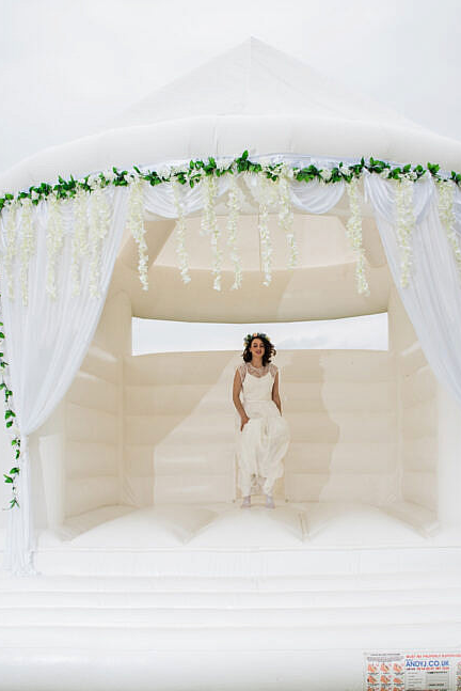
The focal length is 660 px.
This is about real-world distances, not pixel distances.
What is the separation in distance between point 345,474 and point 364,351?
1.14m

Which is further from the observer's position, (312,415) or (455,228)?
(312,415)

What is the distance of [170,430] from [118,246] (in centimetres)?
267

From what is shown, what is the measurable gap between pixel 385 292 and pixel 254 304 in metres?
1.26

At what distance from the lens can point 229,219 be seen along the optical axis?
3.69 metres

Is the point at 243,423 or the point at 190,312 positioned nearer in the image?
the point at 243,423

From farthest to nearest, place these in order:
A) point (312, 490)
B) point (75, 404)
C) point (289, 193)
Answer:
point (312, 490) → point (75, 404) → point (289, 193)

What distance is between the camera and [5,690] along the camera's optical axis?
282cm

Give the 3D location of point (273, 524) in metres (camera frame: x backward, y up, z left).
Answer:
(-4.02, -1.12, -0.27)

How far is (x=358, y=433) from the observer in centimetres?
595

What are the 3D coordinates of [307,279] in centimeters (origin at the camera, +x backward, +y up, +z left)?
(-635, 62, -74)

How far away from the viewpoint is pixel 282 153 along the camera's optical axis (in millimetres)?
3635

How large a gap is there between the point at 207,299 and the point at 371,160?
2996 millimetres

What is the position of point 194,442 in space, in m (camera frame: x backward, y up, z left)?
(-6.09, -0.91, 0.33)

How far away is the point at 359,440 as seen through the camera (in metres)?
5.93

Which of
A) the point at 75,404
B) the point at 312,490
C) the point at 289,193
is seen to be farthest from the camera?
the point at 312,490

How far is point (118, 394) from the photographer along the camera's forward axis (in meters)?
5.95

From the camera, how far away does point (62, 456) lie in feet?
13.5

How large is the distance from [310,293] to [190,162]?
2.89 meters

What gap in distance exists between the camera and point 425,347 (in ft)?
12.3

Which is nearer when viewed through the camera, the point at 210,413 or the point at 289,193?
the point at 289,193

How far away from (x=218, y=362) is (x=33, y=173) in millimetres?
2710

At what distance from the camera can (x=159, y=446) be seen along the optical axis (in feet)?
20.0
